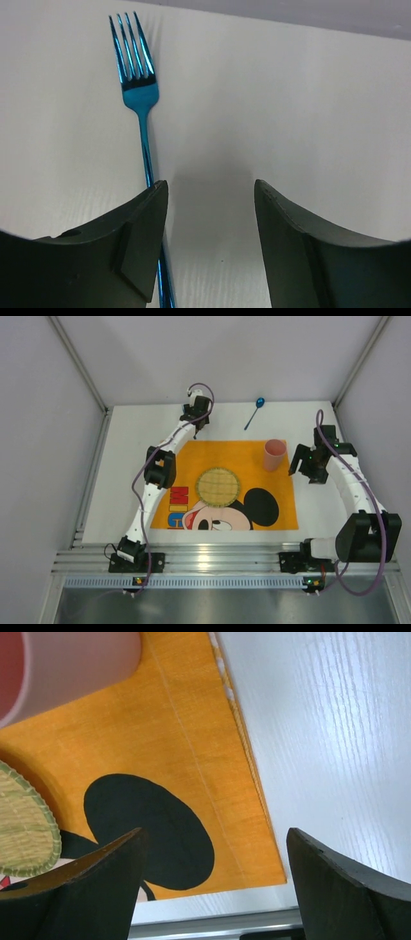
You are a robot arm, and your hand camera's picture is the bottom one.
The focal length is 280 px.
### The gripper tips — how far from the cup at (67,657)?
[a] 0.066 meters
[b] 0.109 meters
b

